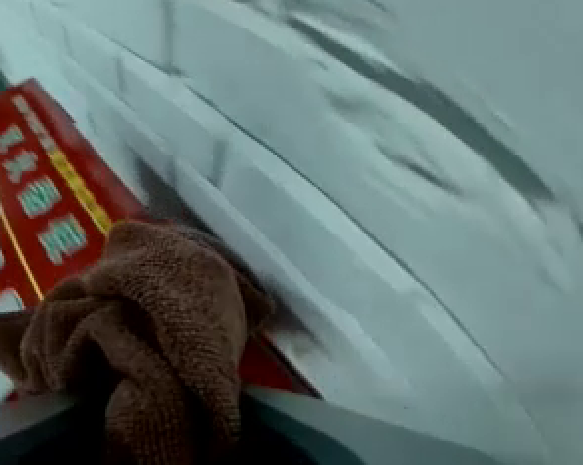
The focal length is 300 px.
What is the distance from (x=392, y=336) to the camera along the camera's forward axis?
0.488 ft

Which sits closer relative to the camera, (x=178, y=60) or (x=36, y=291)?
(x=36, y=291)

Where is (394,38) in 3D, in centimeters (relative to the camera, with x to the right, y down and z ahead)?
(3.1, -5.2, 7.8)

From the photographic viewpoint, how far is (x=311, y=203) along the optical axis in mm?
138

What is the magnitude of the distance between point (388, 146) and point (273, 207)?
7.4 cm

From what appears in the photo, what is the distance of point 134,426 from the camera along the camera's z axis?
0.066 meters

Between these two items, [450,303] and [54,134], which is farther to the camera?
[54,134]

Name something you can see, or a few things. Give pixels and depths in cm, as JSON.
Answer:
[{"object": "cloth", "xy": [140, 320], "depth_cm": 8.3}]

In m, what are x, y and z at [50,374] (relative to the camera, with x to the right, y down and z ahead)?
(-0.077, 0.050, 0.072)

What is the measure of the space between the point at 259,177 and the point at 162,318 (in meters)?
0.092

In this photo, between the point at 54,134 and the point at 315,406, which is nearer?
the point at 315,406

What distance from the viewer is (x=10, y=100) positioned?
0.487 feet

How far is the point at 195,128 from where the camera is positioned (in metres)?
0.163

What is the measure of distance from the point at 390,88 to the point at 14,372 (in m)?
0.169

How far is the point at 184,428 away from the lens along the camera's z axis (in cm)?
7.3

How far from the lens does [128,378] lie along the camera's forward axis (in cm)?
7.2

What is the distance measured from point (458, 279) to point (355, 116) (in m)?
0.065

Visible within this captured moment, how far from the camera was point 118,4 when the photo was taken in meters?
0.136
